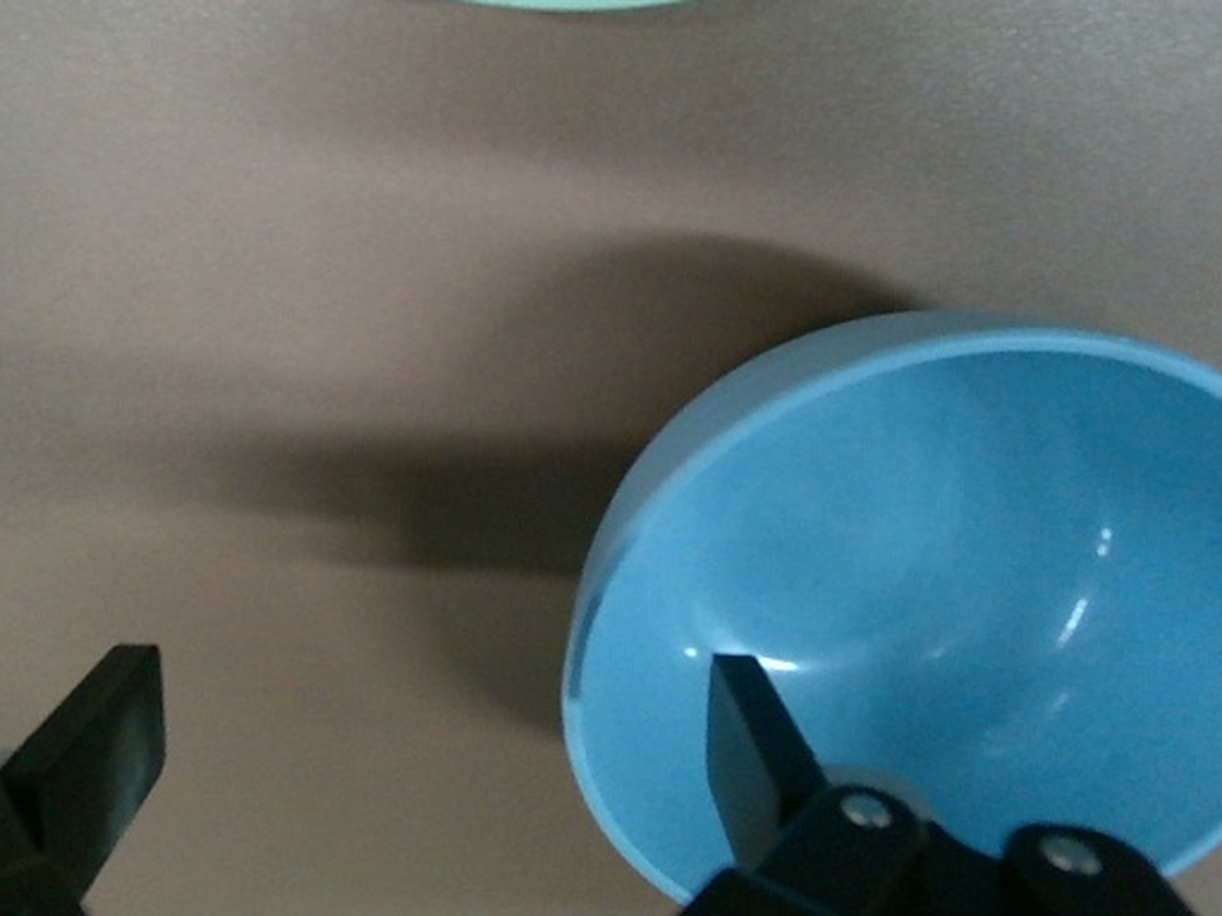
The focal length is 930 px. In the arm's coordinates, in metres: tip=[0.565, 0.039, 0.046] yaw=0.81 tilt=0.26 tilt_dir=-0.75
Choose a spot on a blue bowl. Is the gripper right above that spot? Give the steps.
Blue bowl: pixel (969, 527)
Spot straight below the gripper: (449, 544)
Offset right in the picture: about 0.115 m
Offset up in the picture: about 0.008 m
Picture right, in the arm's axes = (cos(yaw), sin(yaw)) = (cos(0.81), sin(0.81)) = (0.689, 0.724)
Picture up, in the arm's axes = (-sin(yaw), cos(yaw)) = (-0.724, 0.689)
Move = offset right * picture right + offset up * picture up = 0.115 * (0.689, 0.724) + 0.008 * (-0.724, 0.689) = (0.073, 0.089) m
Target = tip + move = (0.565, 0.039) + (0.073, 0.089) = (0.638, 0.128) m
Distance to move = sqrt(0.073^2 + 0.089^2) = 0.115 m
Lined up (within 0.02 m)? 0.115 >= 0.02, so no
